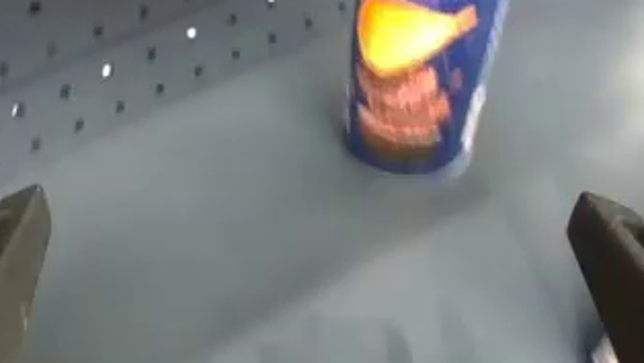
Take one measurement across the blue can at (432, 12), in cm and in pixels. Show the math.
Physical span ≈ 5.9 cm
Edges: (358, 0), (502, 24)
Span in pixels = √((502 - 358)² + (24 - 0)²) = 146 px
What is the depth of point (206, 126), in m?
0.385
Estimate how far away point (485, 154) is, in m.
0.349
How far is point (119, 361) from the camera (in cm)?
29.6
